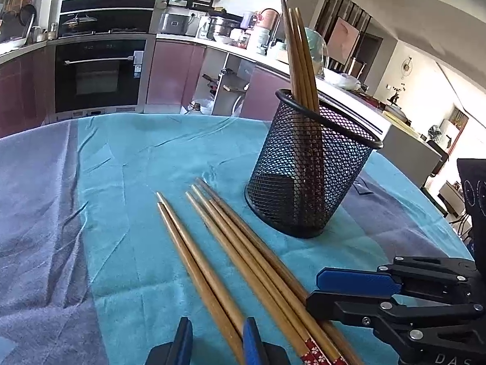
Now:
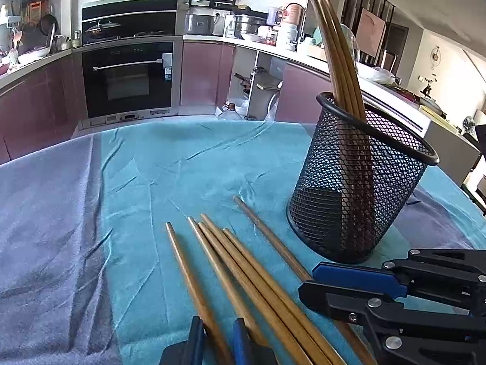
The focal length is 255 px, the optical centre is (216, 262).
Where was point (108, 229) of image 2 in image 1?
[83, 202]
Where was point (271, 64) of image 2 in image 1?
[239, 67]
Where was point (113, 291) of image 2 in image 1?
[88, 252]
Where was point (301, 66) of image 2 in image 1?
[269, 70]
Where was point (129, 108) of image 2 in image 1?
[95, 104]
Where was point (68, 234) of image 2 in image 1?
[46, 205]
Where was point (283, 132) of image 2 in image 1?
[245, 127]
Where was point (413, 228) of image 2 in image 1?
[366, 215]
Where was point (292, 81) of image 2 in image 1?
[259, 84]
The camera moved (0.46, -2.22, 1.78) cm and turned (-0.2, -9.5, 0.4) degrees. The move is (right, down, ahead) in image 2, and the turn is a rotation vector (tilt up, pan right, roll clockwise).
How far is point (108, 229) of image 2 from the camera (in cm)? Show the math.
Same point in image 1: (83, 202)
Lens distortion: too large to triangulate
Depth by eye ≈ 16.2 cm
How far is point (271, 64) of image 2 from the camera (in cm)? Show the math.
Same point in image 1: (239, 67)
Lens distortion: too large to triangulate
Depth by eye ≈ 115.9 cm
